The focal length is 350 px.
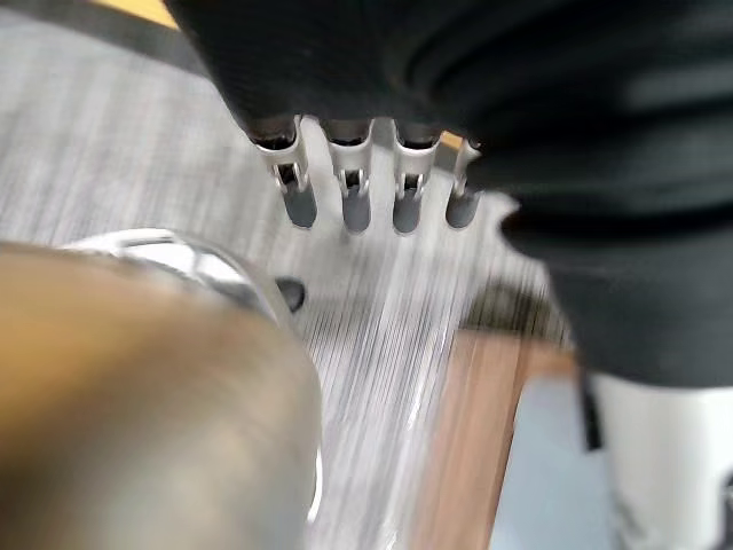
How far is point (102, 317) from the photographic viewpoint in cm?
10.5

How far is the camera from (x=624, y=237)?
0.170 ft

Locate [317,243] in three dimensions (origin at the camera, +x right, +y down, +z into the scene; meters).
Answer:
(-0.097, -0.071, 0.562)

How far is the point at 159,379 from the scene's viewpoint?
0.342ft

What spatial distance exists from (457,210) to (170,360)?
121 mm

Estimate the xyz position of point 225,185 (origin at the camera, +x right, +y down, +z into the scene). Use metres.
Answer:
(-0.233, -0.157, 0.530)

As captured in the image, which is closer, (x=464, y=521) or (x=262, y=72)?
(x=262, y=72)

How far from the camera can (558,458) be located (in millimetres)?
362

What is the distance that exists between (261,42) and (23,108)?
64.8 cm

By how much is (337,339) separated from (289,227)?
19.7 cm

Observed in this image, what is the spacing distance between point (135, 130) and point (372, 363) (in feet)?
1.65

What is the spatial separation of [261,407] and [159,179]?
51.2 centimetres

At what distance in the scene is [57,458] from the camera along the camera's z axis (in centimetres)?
7.6

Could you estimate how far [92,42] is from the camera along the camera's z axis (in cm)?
49.0

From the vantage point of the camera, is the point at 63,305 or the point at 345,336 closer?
the point at 63,305

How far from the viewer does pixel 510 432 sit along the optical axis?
43.8 centimetres

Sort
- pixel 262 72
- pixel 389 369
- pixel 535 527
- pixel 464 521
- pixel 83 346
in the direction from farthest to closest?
pixel 389 369
pixel 464 521
pixel 535 527
pixel 83 346
pixel 262 72

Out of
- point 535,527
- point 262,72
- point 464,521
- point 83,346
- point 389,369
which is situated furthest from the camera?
point 389,369

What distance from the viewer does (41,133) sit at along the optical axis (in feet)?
1.55

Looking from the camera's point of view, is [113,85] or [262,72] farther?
[113,85]

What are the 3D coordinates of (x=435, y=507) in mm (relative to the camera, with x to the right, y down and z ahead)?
(90, 338, 536)

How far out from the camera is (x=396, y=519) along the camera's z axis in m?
0.59

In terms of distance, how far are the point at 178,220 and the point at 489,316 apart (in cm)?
55.0
